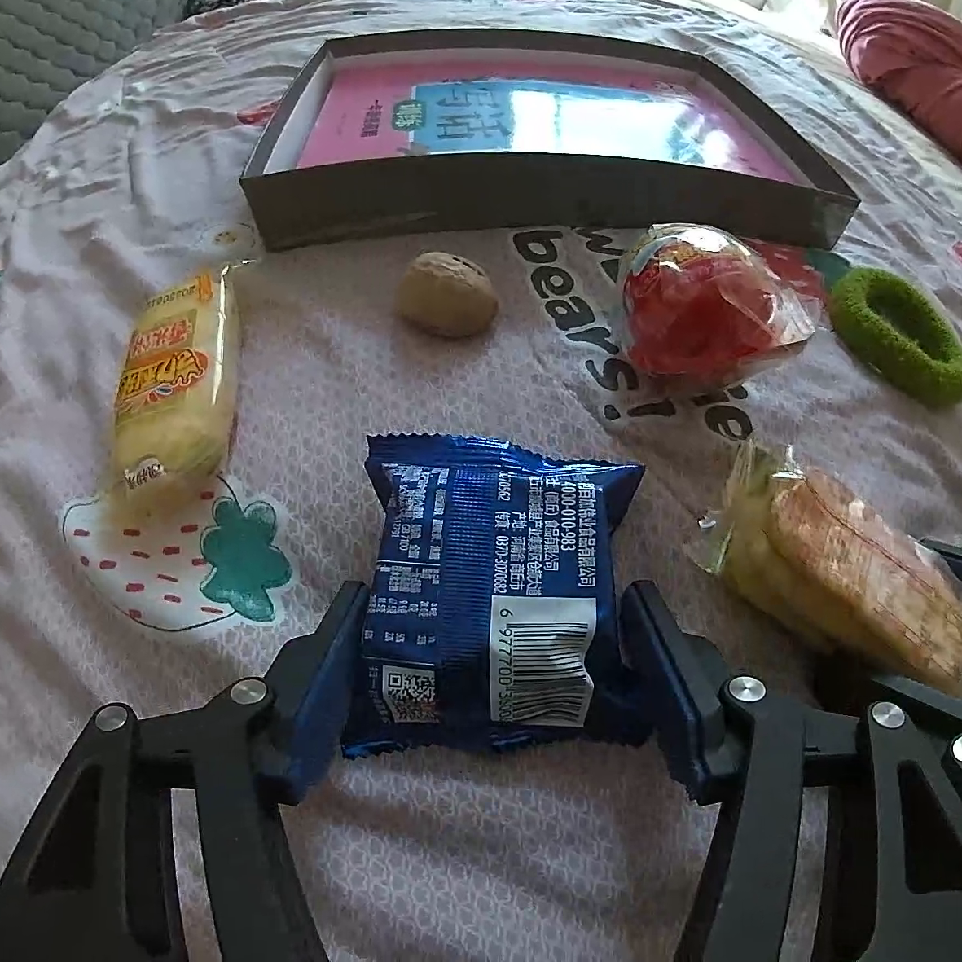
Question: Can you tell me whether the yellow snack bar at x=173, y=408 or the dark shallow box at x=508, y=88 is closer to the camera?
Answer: the yellow snack bar

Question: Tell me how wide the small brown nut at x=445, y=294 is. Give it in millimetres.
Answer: 35 mm

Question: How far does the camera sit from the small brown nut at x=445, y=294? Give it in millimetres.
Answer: 160 mm

